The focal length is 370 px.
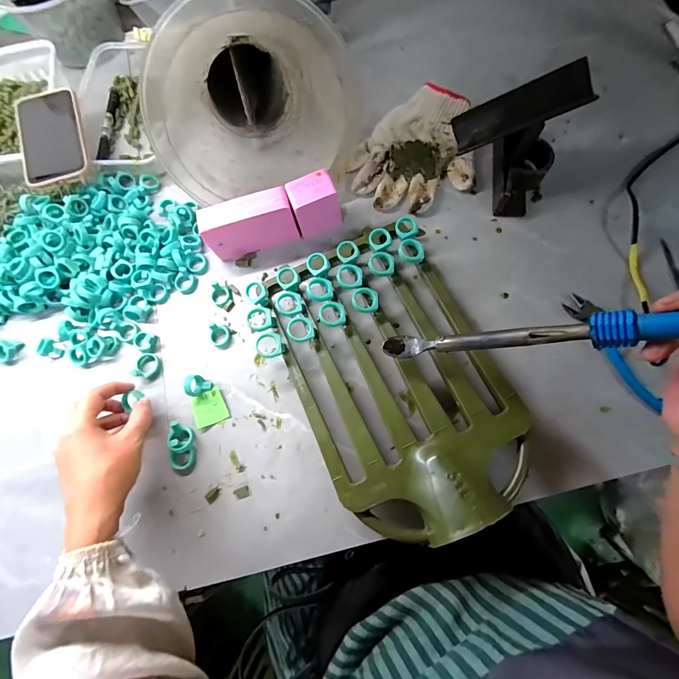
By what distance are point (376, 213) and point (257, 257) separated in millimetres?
166

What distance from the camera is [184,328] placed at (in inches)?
18.23

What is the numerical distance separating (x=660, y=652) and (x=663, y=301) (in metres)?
0.214

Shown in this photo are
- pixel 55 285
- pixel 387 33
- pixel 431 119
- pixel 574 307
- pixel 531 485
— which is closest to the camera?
pixel 531 485

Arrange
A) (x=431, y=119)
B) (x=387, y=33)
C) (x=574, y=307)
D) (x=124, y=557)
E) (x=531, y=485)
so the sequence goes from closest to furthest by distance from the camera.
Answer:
(x=124, y=557), (x=531, y=485), (x=574, y=307), (x=431, y=119), (x=387, y=33)

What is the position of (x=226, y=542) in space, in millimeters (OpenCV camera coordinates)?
(-118, 211, 382)

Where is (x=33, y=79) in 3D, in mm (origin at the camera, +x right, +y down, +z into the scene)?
(-501, -427, 601)

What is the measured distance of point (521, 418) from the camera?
13.81 inches

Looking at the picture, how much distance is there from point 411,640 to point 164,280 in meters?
0.468

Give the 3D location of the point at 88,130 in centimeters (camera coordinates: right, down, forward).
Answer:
(-36.5, -30.5, 53.3)

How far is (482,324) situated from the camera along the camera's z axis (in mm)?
425

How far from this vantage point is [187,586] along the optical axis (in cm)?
37.4

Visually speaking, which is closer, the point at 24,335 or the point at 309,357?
the point at 309,357

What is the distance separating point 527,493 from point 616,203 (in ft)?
1.226

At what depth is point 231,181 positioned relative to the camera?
45.6 centimetres

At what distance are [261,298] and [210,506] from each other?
0.236 meters

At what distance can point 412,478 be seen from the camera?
0.337m

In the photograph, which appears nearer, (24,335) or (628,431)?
(628,431)

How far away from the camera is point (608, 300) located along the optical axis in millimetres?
418

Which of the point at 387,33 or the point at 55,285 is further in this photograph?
the point at 387,33

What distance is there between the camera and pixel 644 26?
0.558 m

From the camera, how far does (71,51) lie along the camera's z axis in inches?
22.59

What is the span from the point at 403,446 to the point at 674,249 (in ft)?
1.318
